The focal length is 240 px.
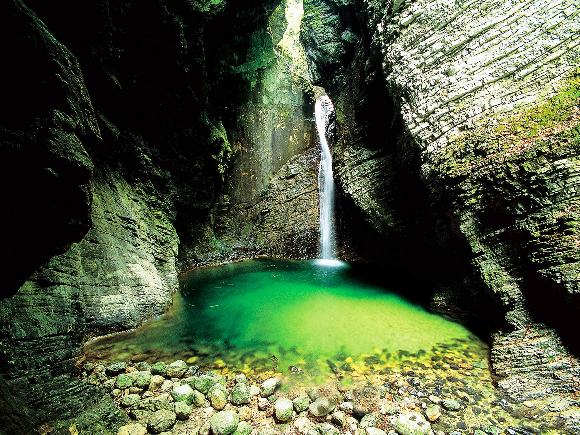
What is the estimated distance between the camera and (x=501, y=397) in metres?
2.55

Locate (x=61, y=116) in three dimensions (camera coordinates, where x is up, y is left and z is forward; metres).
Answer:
(0.68, 1.55, 1.64)

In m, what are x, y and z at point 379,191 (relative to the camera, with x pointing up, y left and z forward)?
(0.75, -2.56, 6.93)

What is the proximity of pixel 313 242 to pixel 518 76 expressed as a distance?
8179 millimetres

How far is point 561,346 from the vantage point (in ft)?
9.11

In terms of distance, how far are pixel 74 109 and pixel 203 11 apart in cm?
677

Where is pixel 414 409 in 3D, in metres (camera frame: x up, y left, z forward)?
(-1.91, -1.24, 2.42)

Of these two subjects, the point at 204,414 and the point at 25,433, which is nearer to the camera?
the point at 25,433

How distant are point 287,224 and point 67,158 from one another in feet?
32.6

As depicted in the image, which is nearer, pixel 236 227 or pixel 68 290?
pixel 68 290

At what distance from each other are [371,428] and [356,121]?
312 inches

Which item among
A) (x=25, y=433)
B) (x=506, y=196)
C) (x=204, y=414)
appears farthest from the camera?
(x=506, y=196)

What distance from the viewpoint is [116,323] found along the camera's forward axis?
3734 millimetres

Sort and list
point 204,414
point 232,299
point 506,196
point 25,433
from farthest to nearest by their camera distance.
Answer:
point 232,299, point 506,196, point 204,414, point 25,433

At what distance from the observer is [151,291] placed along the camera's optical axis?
15.6 feet

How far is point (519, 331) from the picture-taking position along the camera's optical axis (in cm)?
316

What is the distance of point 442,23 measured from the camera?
4414 mm

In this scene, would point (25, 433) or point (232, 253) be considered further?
point (232, 253)

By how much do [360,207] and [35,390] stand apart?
6990 mm

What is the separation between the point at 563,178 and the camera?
2.96 meters

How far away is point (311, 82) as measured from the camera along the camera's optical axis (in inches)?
460

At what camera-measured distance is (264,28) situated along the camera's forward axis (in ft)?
38.7

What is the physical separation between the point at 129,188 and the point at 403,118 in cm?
625
